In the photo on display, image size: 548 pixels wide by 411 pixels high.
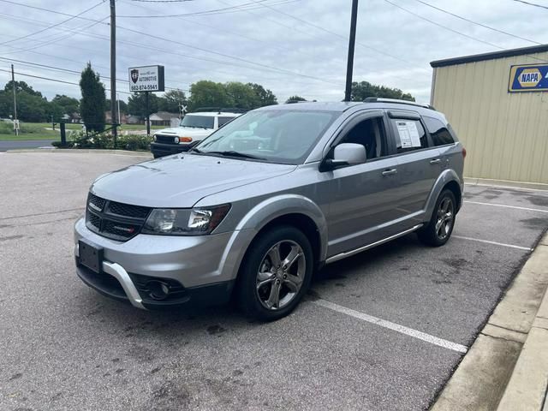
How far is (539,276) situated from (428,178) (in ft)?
5.16

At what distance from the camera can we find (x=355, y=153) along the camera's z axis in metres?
3.80

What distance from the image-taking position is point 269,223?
3473 millimetres

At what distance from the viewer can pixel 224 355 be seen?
308 centimetres

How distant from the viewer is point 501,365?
3018 millimetres

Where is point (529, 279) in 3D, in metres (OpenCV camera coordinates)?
(2.67, 0.77, 4.67)

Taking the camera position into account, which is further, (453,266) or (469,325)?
(453,266)

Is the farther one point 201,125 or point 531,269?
point 201,125

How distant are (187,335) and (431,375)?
5.70 ft

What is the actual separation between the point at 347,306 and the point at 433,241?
2323 millimetres

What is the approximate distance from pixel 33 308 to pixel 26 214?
157 inches

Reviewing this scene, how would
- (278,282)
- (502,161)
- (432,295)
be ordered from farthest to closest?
(502,161) > (432,295) > (278,282)

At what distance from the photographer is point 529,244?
240 inches

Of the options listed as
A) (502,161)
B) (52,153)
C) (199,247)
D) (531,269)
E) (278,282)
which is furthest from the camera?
(52,153)

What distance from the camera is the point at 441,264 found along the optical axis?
5.16 m

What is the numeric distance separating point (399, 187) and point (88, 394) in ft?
11.6

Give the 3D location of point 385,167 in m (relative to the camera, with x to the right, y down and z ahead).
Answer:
(1.15, -0.39, 4.61)

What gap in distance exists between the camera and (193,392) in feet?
8.74

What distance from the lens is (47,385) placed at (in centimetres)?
270

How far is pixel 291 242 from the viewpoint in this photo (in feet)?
11.9

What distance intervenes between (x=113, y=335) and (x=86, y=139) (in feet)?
64.4

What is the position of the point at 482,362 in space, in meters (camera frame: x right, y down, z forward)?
(1.42, 1.07, 3.04)

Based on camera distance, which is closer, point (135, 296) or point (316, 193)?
point (135, 296)
